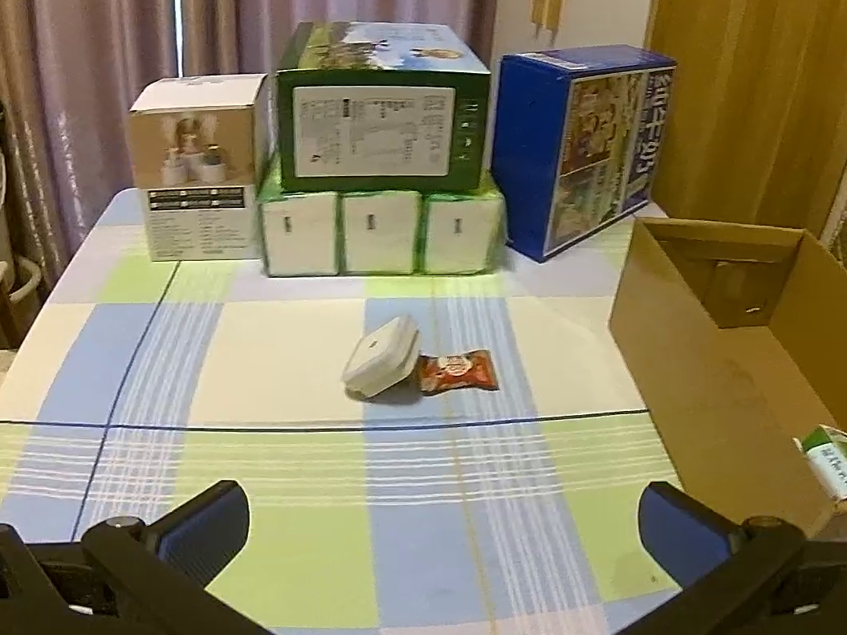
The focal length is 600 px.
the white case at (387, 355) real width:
7 cm
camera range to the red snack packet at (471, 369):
52 cm
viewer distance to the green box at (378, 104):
53 cm
